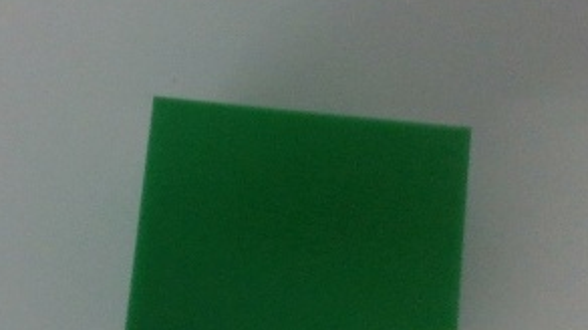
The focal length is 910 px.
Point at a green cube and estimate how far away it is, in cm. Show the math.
Pixel: (295, 298)
Endpoints: (135, 256), (457, 292)
Size in pixels = √((457 − 135)² + (292 − 256)²) = 324 px
True size ≈ 4.8 cm
Distance from the camera = focal length × true size ÷ size in pixels = 910 × 4.8 ÷ 324 = 13.5 cm
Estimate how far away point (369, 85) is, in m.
0.187
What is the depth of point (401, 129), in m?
0.138
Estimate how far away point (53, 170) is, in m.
0.187
